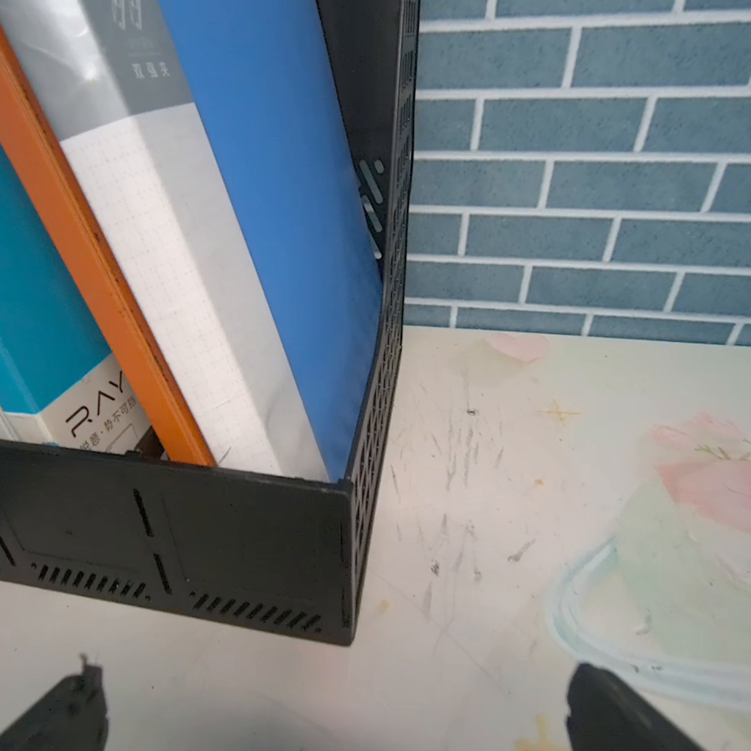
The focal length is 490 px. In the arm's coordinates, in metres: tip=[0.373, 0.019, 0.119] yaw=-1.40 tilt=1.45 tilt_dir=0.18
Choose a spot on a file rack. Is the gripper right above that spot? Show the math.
File rack: at (71, 529)
Spot straight below the gripper: below the image
Gap right in the image ≈ -0.119 m
Gap up in the image ≈ 0.102 m
Image right, in the arm's axes = (cos(yaw), sin(yaw)) = (cos(-1.40), sin(-1.40)) = (0.170, -0.985)
Image up, in the arm's axes = (-sin(yaw), cos(yaw)) = (0.985, 0.170)
Move = gap right × image right + gap up × image up = -0.119 × (0.170, -0.985) + 0.102 × (0.985, 0.170) = (0.080, 0.135) m
Goal = tip + move = (0.373, 0.019) + (0.080, 0.135) = (0.453, 0.154) m
Length of the move = √(0.080² + 0.135²) = 0.157 m
Lined up (within 0.02 m)? 0.157 ≥ 0.02, so no
